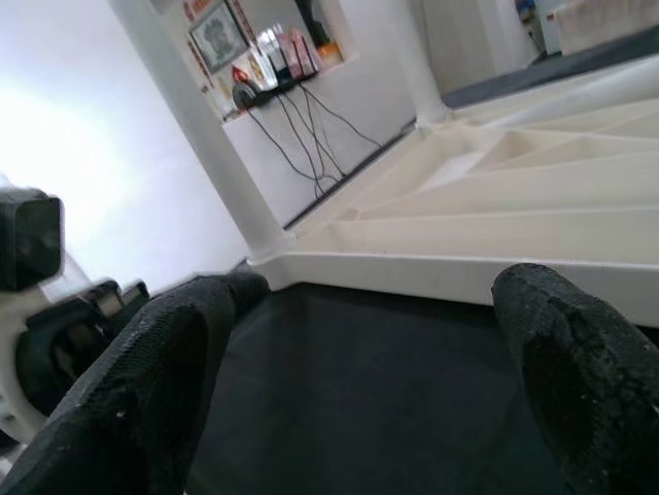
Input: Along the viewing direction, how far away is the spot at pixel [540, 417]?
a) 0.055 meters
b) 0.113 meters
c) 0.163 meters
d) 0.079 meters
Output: d
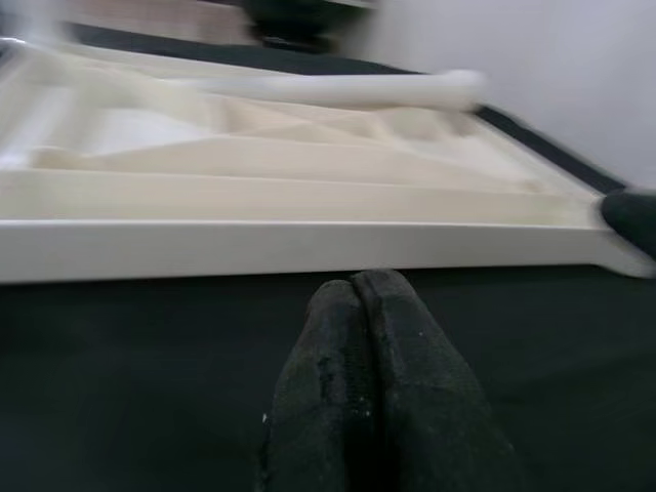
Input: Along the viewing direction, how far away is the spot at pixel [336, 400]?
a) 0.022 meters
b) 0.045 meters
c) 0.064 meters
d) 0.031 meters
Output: c
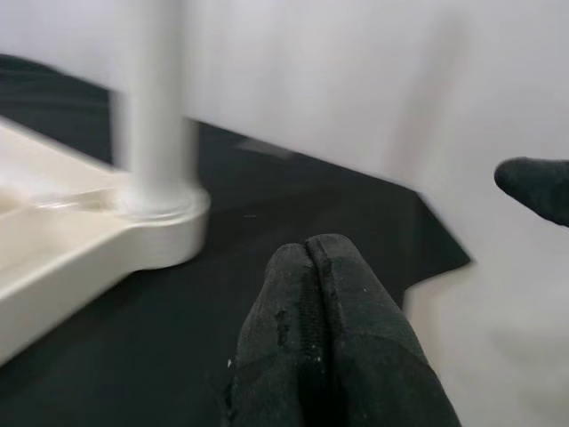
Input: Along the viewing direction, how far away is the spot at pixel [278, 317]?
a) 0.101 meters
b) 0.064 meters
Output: b
